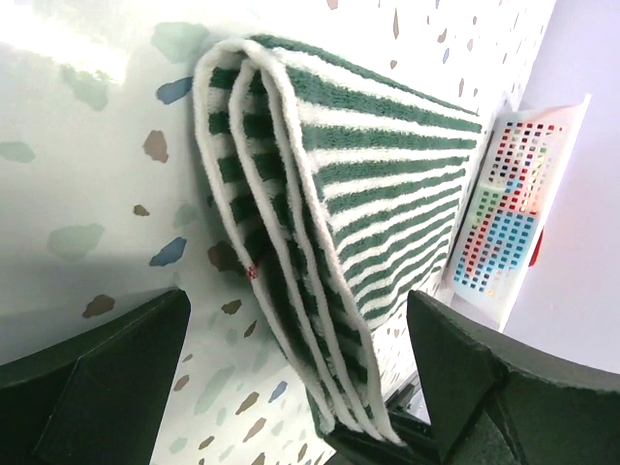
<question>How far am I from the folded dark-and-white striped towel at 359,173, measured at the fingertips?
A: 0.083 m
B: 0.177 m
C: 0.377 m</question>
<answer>A: 0.083 m</answer>
